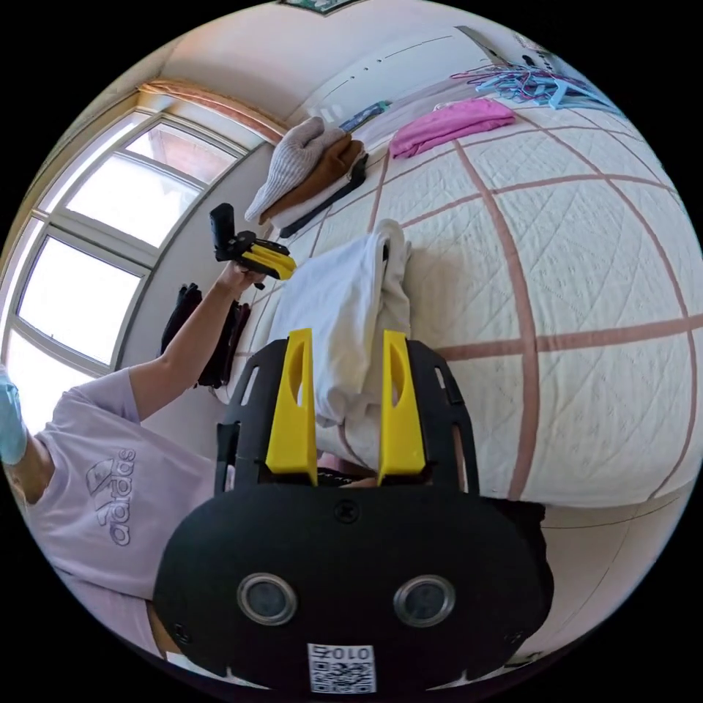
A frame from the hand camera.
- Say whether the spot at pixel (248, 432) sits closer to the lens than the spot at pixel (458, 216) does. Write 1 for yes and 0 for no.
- 1
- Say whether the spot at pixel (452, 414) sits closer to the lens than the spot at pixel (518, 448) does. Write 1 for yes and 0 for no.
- 1
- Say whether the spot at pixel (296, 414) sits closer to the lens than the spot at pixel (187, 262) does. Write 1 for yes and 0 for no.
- 1
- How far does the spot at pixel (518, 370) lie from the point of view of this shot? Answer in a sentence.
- From the look of it, the spot at pixel (518, 370) is 0.119 m from the camera.
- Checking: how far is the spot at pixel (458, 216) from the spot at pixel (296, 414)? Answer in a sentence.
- The spot at pixel (458, 216) and the spot at pixel (296, 414) sit about 0.265 m from each other.
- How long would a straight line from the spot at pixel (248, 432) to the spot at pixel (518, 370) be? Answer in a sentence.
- Going straight from the spot at pixel (248, 432) to the spot at pixel (518, 370) covers 0.169 m.
